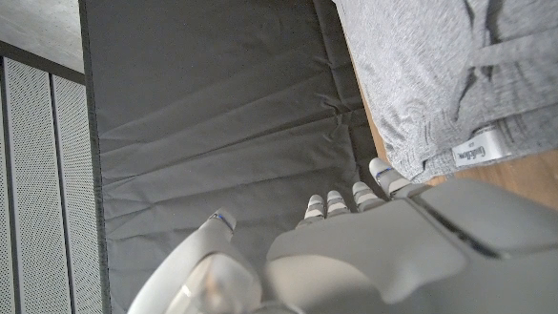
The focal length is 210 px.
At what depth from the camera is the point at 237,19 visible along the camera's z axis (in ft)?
1.942

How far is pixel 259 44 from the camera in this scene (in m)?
0.567

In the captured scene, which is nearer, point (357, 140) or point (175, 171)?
point (357, 140)

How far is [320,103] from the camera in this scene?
1.708 ft

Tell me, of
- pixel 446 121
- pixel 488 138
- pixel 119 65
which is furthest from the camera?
pixel 119 65

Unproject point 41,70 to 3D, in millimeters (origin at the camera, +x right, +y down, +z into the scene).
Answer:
(-1382, -462, 1227)

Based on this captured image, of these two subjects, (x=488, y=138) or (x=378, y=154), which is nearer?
(x=488, y=138)

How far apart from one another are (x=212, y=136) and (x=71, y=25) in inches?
48.23

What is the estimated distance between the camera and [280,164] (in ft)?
1.735

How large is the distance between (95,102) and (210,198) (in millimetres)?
524

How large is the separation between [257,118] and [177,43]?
0.342m

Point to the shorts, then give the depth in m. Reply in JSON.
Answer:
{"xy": [446, 71], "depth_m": 0.166}

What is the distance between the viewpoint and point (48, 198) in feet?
3.279

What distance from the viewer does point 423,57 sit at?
0.194 m

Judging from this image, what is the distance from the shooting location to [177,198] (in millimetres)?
583

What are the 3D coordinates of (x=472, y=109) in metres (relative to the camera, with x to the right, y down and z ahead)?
(0.128, -0.029, 0.144)

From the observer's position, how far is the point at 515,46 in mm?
107

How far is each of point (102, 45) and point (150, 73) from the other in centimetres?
25.7
